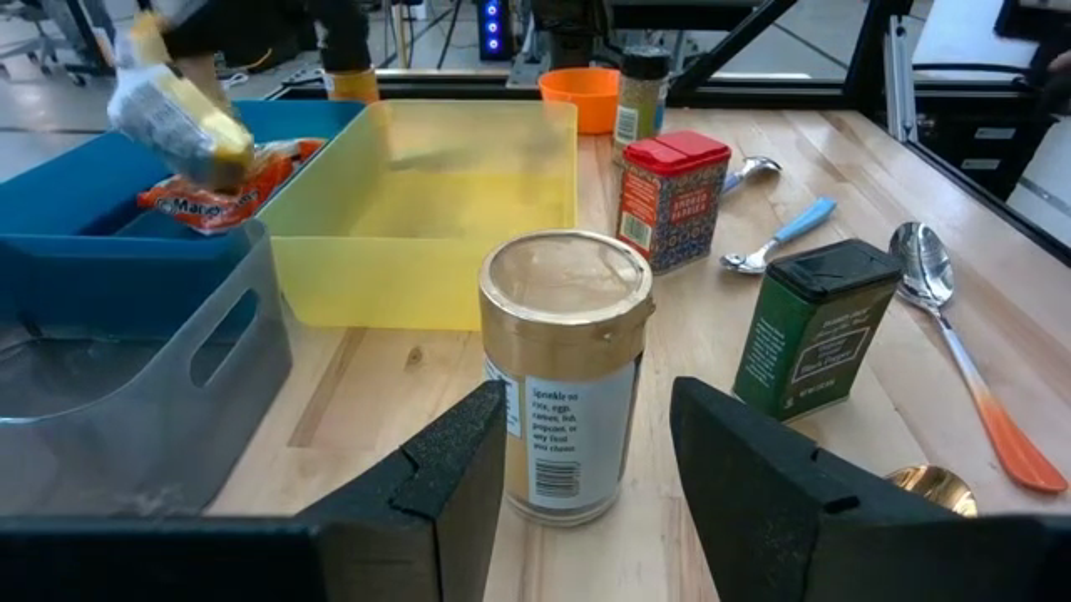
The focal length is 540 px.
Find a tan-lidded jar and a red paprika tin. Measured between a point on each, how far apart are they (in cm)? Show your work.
Tan-lidded jar: at (566, 303), depth ~ 17.3 cm
Red paprika tin: at (675, 161), depth ~ 33.9 cm
Gap in the image plane ~ 11.8 cm
Depth gap = 33.9 - 17.3 = 16.6 cm
Total distance = sqrt(gap in the image plane**2 + depth gap**2) = sqrt(11.8**2 + 16.6**2) = 20.4 cm
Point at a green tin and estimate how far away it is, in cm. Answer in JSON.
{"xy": [827, 291], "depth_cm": 22.5}
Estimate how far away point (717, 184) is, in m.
0.368
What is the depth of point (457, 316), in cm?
32.4
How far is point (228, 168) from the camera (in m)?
0.317
